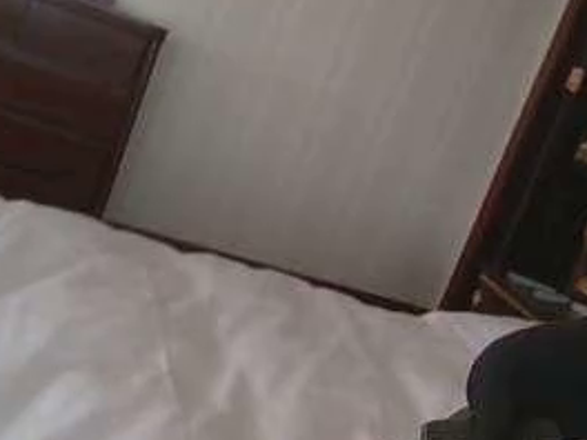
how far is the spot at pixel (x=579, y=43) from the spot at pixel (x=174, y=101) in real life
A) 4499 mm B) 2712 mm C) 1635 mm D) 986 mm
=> C
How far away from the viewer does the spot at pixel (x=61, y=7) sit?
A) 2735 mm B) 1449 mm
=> A
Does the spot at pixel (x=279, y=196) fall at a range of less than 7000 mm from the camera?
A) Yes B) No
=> A
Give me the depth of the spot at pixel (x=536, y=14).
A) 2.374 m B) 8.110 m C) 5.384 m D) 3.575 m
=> D
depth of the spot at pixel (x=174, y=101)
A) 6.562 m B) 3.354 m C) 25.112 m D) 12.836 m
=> B
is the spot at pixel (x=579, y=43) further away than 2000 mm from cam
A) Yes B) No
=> A
